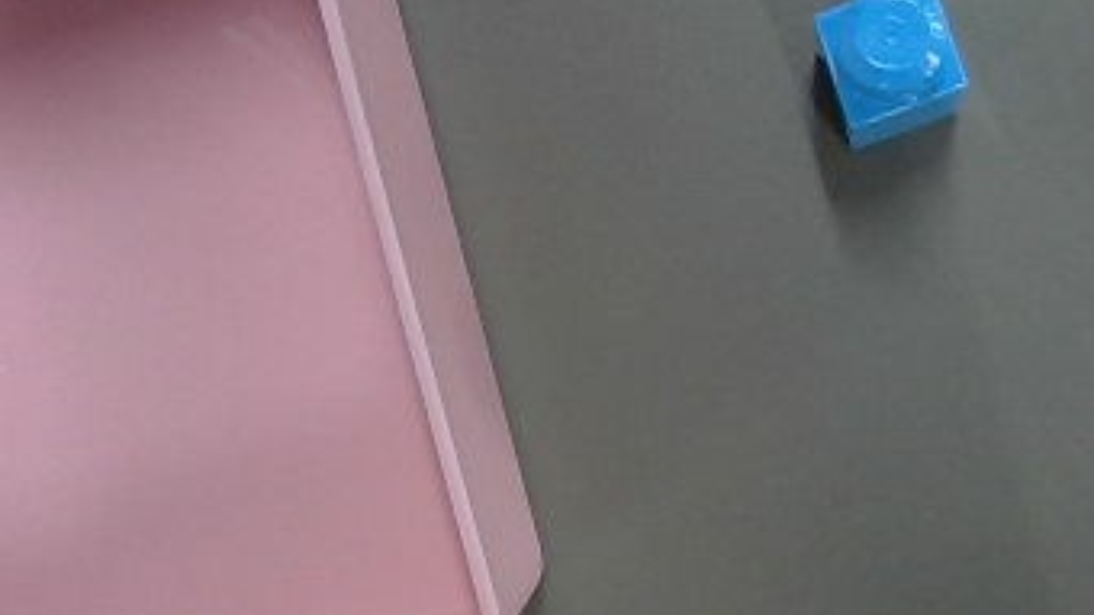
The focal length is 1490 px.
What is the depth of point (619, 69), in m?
0.428
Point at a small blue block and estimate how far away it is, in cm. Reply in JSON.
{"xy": [889, 43], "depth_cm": 36.3}
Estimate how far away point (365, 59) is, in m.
0.362
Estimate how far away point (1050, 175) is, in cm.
40.9
